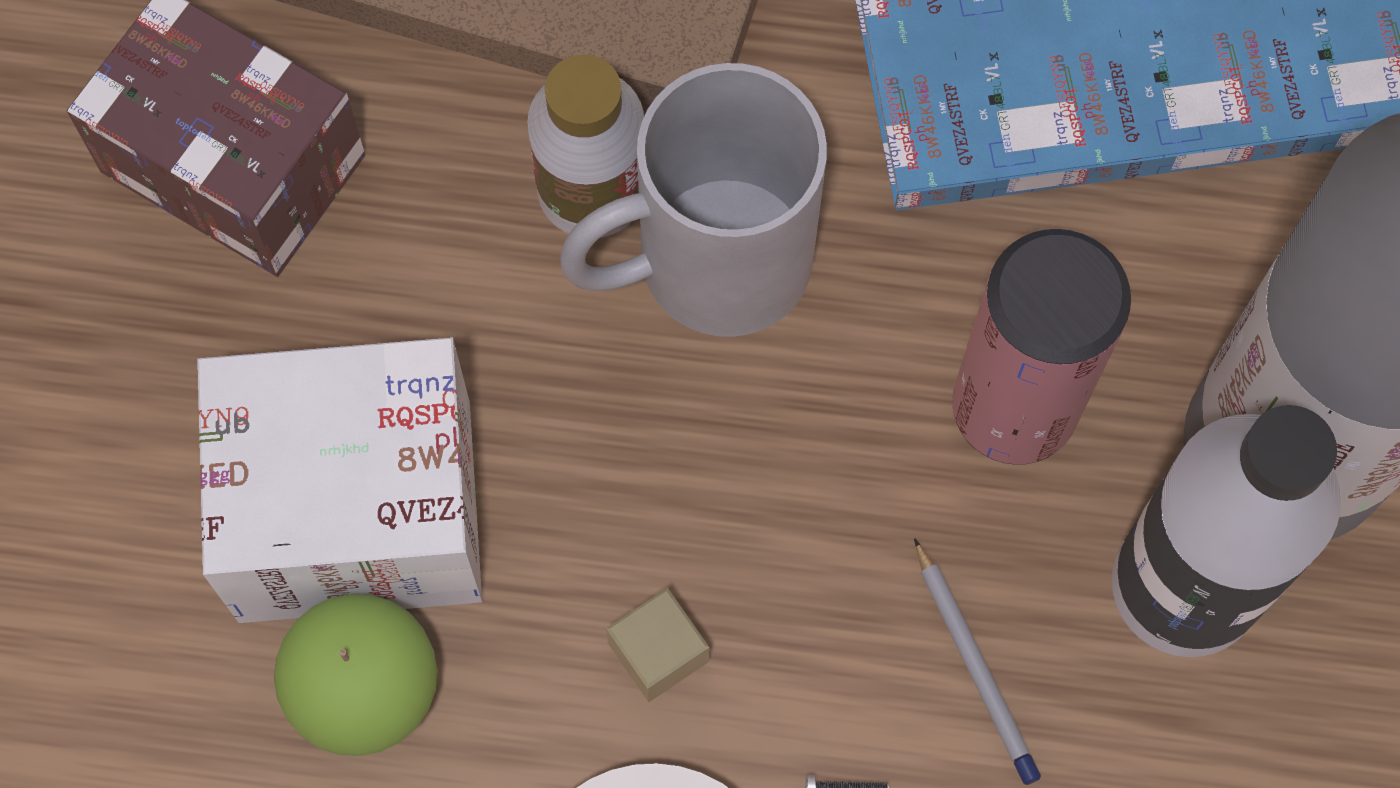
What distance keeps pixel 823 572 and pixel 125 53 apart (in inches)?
14.01

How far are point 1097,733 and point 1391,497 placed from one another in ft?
0.526

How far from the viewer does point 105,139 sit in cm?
100.7

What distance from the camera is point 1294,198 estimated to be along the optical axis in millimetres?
1061

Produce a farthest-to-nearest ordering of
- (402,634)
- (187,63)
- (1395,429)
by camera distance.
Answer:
(187,63)
(402,634)
(1395,429)

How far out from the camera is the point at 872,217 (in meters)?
1.057

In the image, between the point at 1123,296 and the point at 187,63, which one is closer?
the point at 1123,296

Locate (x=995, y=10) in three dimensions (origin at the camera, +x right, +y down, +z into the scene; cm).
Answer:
(12.8, -16.6, 106.8)

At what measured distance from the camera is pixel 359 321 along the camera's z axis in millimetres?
1041

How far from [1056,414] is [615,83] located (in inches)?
8.49

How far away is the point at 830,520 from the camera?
101.4 cm

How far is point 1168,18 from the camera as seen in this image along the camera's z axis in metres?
1.068

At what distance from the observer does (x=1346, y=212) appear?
79.5 centimetres

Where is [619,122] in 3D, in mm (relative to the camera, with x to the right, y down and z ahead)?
(-32, -108, 981)

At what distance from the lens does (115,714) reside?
3.236 ft

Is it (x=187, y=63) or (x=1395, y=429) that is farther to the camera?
(x=187, y=63)

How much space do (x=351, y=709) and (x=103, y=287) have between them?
233 millimetres
